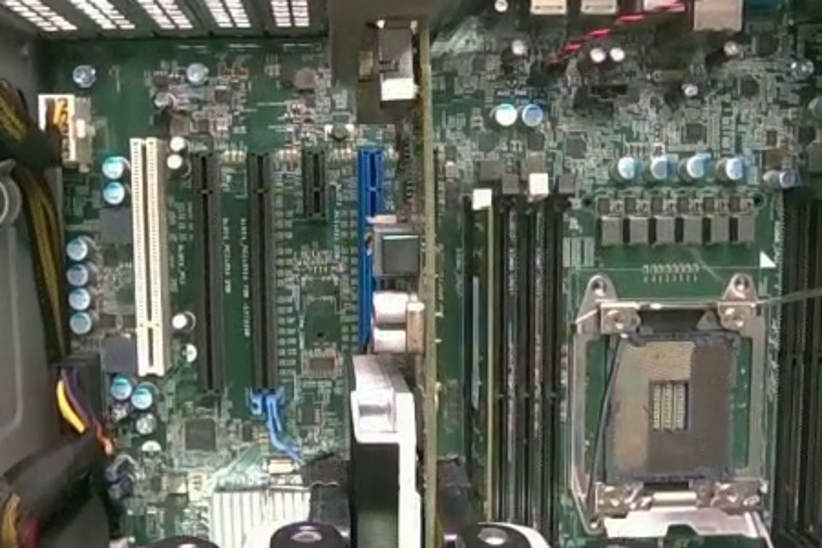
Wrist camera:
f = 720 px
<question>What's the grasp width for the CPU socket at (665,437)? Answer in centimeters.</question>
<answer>7.8cm</answer>
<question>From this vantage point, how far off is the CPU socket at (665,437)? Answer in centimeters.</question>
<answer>28.0cm</answer>
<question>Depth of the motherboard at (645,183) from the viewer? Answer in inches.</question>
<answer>10.8in</answer>
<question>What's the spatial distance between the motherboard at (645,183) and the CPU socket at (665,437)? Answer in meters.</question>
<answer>0.099m</answer>
